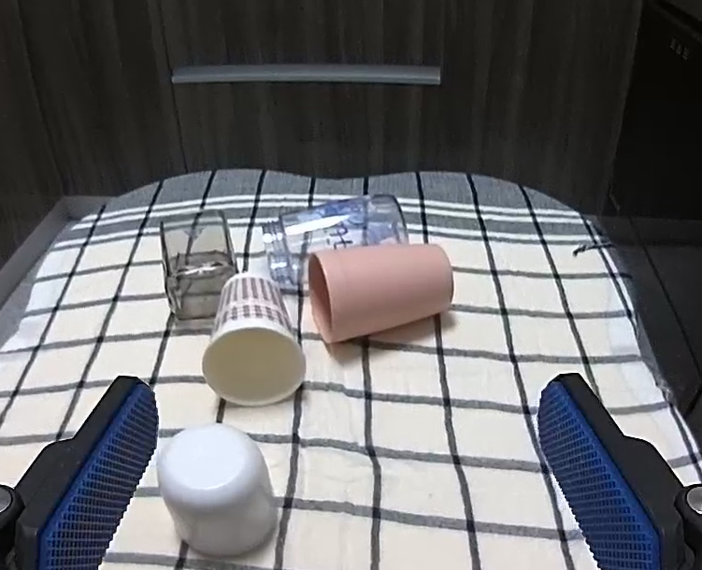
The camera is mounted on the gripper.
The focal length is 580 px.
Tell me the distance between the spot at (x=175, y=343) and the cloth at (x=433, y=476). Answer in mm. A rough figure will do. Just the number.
238
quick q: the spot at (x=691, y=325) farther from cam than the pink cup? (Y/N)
Y
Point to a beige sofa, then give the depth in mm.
beige sofa not visible
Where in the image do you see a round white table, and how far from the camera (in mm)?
not in view
